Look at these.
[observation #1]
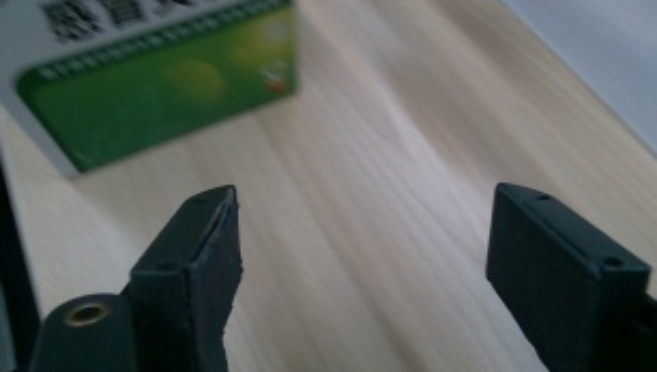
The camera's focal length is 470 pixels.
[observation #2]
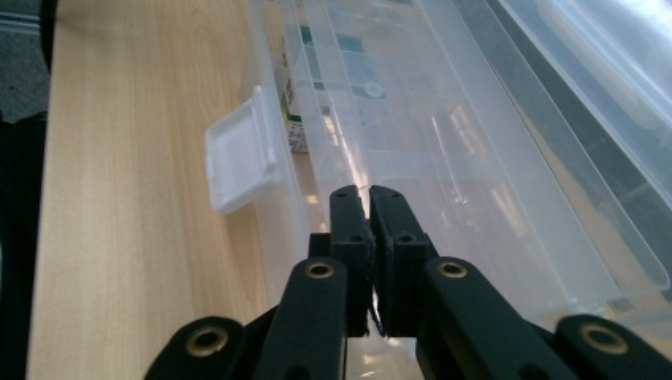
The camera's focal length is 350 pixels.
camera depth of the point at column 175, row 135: 29.4 cm
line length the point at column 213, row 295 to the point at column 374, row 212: 18.0 cm
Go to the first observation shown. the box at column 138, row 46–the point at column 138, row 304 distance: 9.2 cm
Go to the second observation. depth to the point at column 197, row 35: 37.3 cm
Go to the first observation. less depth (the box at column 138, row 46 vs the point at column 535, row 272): The point at column 535, row 272
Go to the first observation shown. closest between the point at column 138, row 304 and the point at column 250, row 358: The point at column 138, row 304
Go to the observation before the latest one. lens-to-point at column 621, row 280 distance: 6.4 cm
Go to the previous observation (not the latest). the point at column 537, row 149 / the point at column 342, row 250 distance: 8.0 cm
